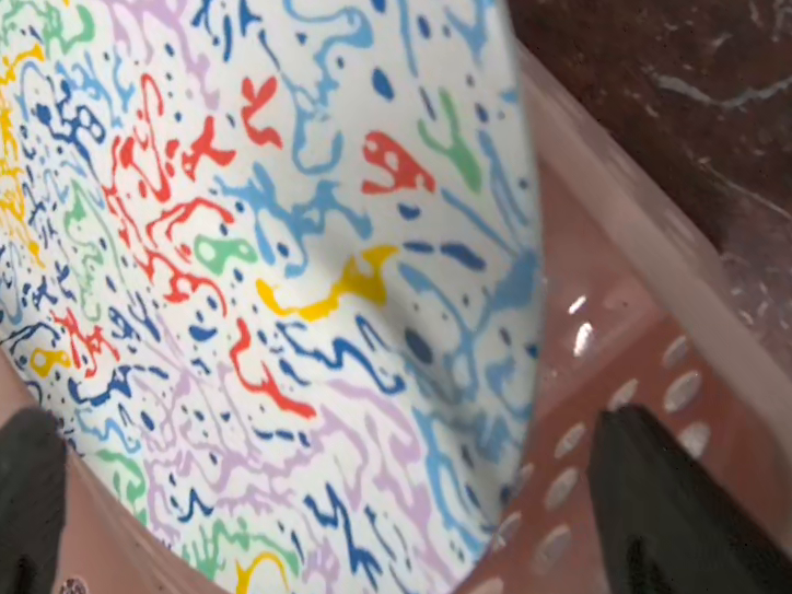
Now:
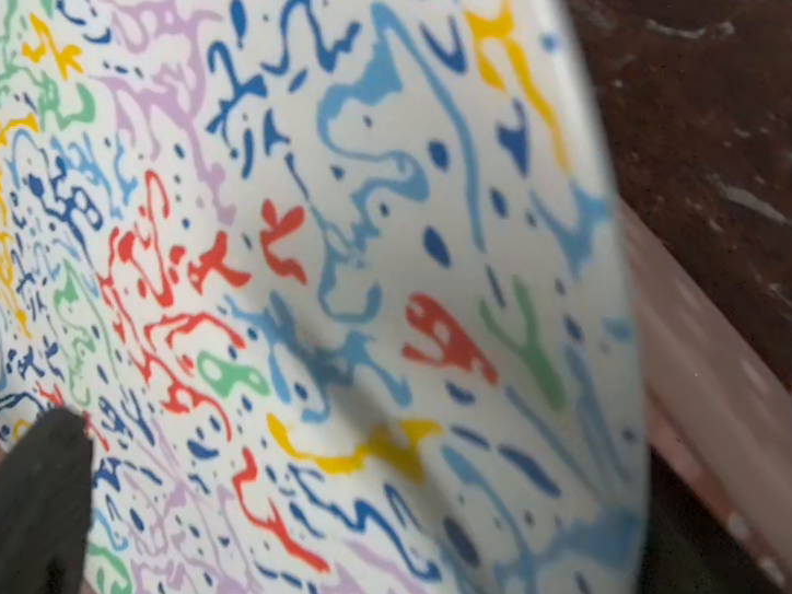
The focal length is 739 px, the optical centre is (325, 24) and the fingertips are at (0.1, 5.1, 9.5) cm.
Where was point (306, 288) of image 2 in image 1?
[282, 151]
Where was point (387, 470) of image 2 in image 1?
[357, 302]
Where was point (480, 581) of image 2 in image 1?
[435, 375]
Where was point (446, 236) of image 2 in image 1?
[389, 72]
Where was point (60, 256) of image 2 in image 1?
[68, 177]
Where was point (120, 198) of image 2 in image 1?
[120, 107]
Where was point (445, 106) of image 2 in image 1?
out of view
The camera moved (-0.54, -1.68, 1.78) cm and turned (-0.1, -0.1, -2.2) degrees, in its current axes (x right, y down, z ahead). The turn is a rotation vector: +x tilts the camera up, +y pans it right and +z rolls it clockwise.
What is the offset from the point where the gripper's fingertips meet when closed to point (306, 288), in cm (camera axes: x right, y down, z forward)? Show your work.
Match in image 1: (282, 151)
Lens distortion: small
Without the rotation = (282, 151) rotated by (0.1, 0.1, 2.2) degrees = (278, 148)
Shift in y = 148 - 288 = -140 px
Pixels from centre = 148 - 24 = 124 px
Depth = (focal length · move down - pixels from centre · move ahead) / shift = (739 · (-1.68) - 124 · 1.78) / (-140) = (-1241.52 - 220.72) / (-140) = -1462.24 / (-140) = 10.4 cm
Right of the camera ≈ -0.3 cm
Down from the camera ≈ 3.5 cm
From the fingertips = (right, down, depth) - fingertips = (-0.3, 3.5, 10.4) - (0.1, 5.1, 9.5) = (-0.4, -1.6, 0.9) cm
Between the fingers? maybe
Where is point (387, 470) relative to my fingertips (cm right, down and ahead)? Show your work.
Match in image 1: (357, 302)
Lens distortion: small
Without the rotation = (357, 302) rotated by (0.1, 0.1, 2.2) degrees = (348, 302)
Shift in y = 302 - 470 = -168 px
Pixels from centre = 302 - 24 = 278 px
Depth = (focal length · move down - pixels from centre · move ahead) / shift = (739 · (-1.68) - 278 · 1.78) / (-168) = (-1241.52 - 494.84) / (-168) = -1736.36 / (-168) = 10.3 cm
Right of the camera ≈ 0.9 cm
Down from the camera ≈ 5.8 cm
From the fingertips = (right, down, depth) - fingertips = (0.9, 5.8, 10.3) - (0.1, 5.1, 9.5) = (0.8, 0.7, 0.8) cm
Between the fingers? maybe
